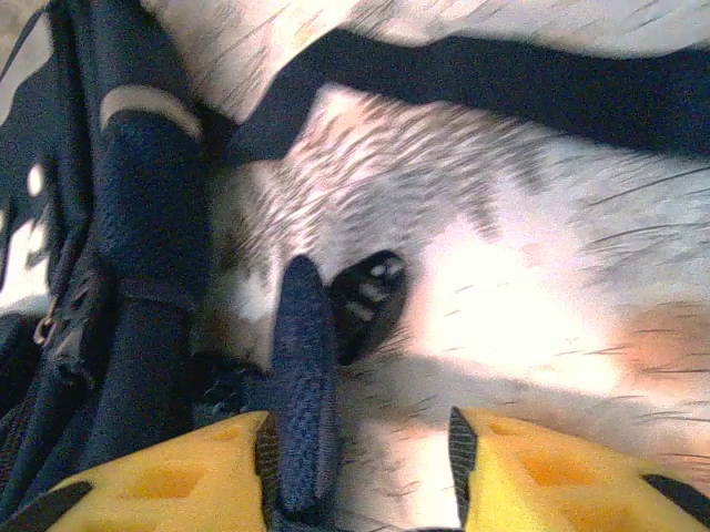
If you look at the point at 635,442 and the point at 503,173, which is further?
the point at 503,173

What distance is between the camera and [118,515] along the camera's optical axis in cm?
5.8

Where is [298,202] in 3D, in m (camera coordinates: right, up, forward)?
(-0.025, 0.027, 0.182)

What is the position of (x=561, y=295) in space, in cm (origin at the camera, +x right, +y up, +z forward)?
(5.6, -0.8, 11.9)

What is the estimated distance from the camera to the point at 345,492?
0.540 ft

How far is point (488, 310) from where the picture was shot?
132 millimetres

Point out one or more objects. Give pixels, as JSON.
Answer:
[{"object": "padded navy mesh strap", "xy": [302, 366]}]

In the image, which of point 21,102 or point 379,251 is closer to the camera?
point 379,251

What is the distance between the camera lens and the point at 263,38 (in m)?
0.198

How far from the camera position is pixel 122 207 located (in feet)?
0.509

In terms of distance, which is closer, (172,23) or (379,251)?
(379,251)

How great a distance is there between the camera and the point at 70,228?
19.7 cm

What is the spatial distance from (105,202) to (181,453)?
0.119m

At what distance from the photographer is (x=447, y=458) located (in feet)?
0.457

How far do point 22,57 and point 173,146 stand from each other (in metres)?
0.177

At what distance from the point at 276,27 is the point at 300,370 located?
0.505 ft

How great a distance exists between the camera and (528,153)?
0.125m

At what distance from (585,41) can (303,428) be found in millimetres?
133
